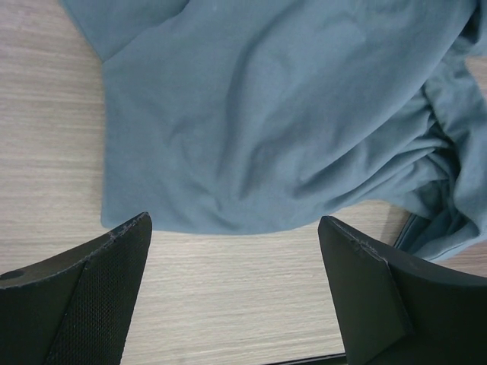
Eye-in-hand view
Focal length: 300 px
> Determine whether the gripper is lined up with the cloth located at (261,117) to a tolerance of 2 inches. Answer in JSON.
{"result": true}
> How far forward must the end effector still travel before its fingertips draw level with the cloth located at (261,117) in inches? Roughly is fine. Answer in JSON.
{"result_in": 5}
